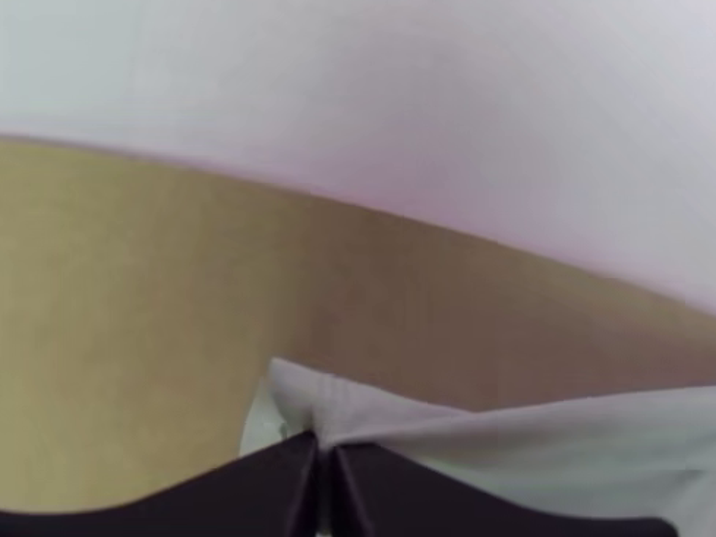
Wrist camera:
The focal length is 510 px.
I'd like the distance from the camera to the point at (365,65). (in cm) Number only.
19.5
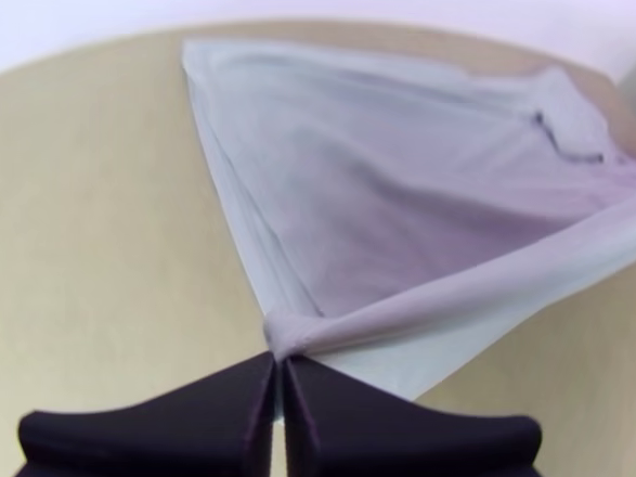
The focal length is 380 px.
I'd like the distance from the camera to the point at (178,346). (in cm) Number only.
22.0
